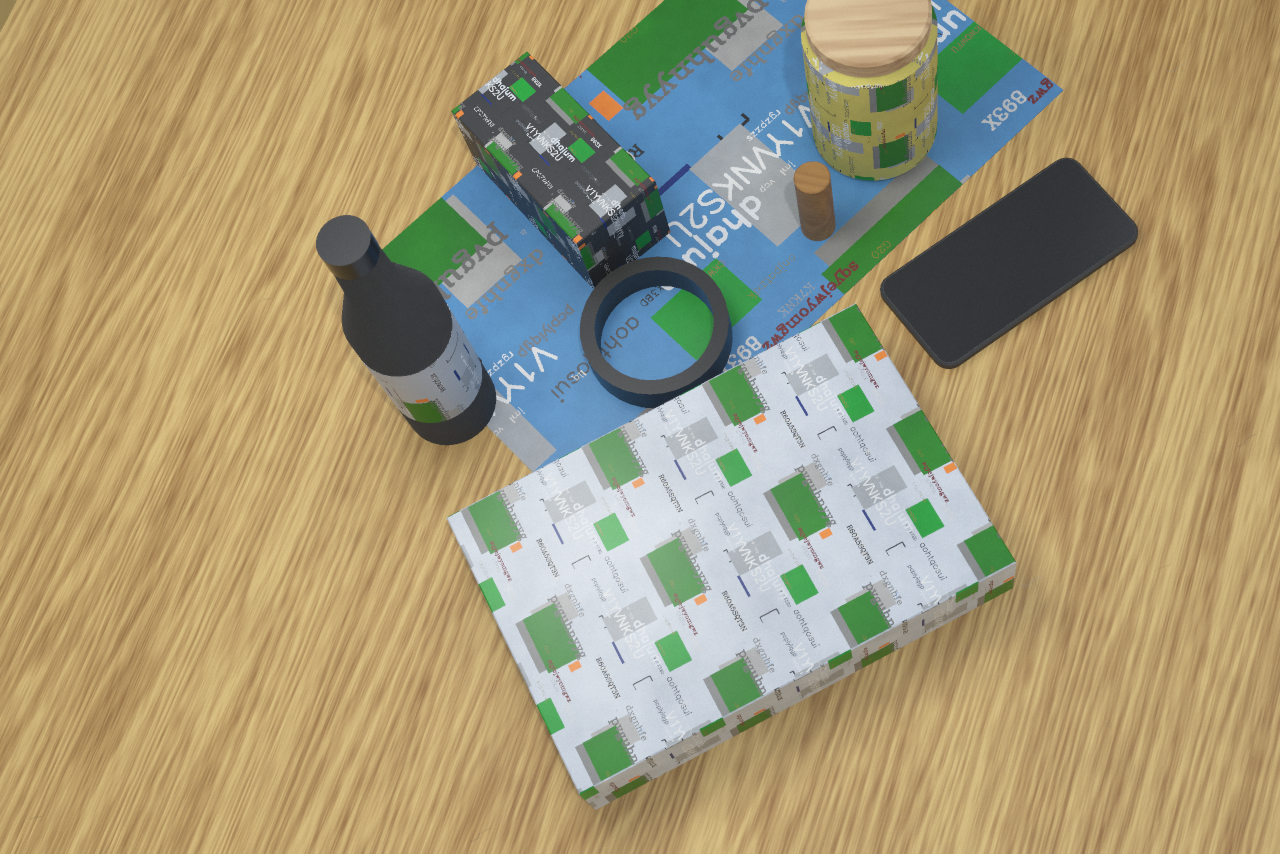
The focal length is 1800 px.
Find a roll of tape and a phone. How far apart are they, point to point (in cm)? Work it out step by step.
Roll of tape: at (638, 281), depth ≈ 116.3 cm
Phone: at (1008, 262), depth ≈ 113.4 cm
Offset in the image plane ≈ 23.3 cm
Depth offset = 116.3 - 113.4 = 2.9 cm
Distance = √(offset in the image plane² + depth offset²) = √(23.3² + 2.9²) = 23.5 cm
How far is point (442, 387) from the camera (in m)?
1.079
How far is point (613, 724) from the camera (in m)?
1.020
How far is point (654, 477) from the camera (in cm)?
106.9
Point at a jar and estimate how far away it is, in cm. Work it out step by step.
Position in the image: (871, 83)
Opposite edges: (807, 90), (936, 90)
Apparent span = 936 - 807 = 129 px
True span ≈ 7.9 cm
Distance from the camera = focal length × true span / apparent span = 1800 × 7.9 / 129 = 110.2 cm
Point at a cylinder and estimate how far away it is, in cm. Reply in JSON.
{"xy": [815, 200], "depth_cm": 111.6}
